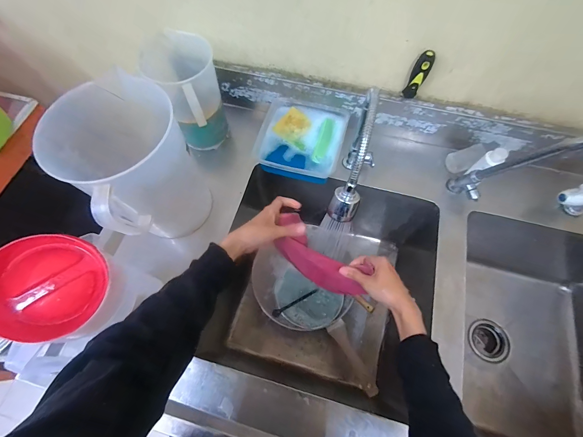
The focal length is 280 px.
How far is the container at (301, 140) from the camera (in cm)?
68.3
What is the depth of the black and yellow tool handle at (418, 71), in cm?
56.6
